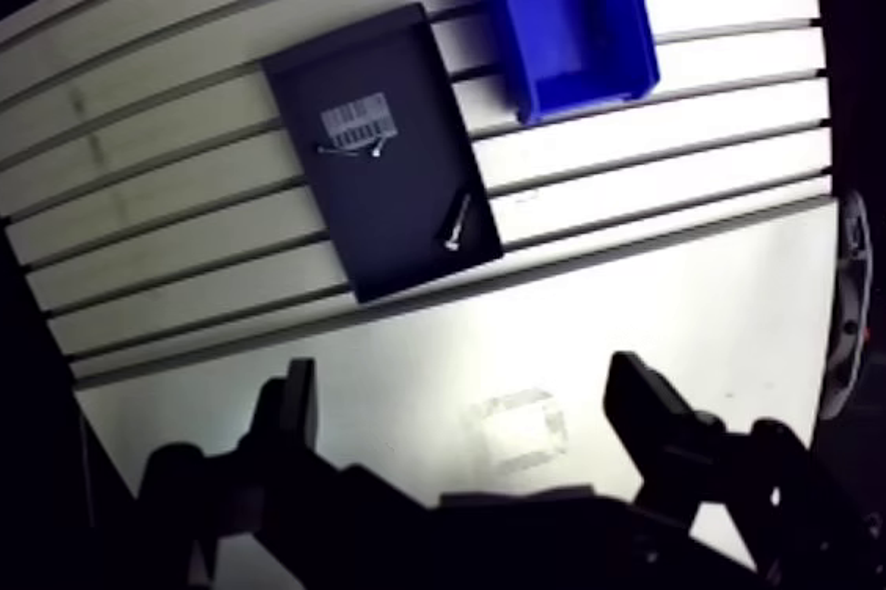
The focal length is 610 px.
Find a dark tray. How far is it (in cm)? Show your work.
Location: (360, 82)
Edges: (309, 182), (464, 127)
Span in pixels = sqrt((464 - 309)**2 + (182 - 127)**2) = 164 px
Real span ~ 12.9 cm
Depth = focal length * real span / span in pixels = 610 * 12.9 / 164 = 48.0 cm
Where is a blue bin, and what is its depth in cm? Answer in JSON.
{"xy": [575, 44], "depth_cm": 42.6}
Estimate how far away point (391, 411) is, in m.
0.556
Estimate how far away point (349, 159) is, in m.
0.465
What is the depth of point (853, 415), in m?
1.612
